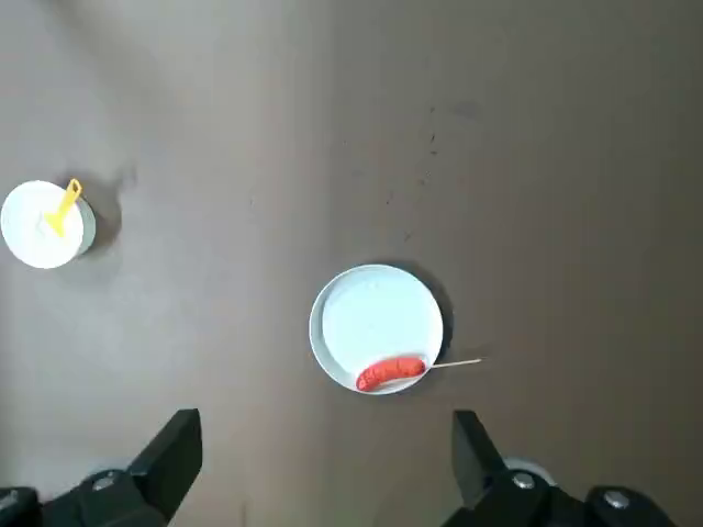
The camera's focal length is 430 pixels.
Which way in the frame, right or left, does the white plate @ <375, 313> need to be nudged to align with the gripper?
left
If the gripper were moved to the right, would it end up farther from the red sausage?
no
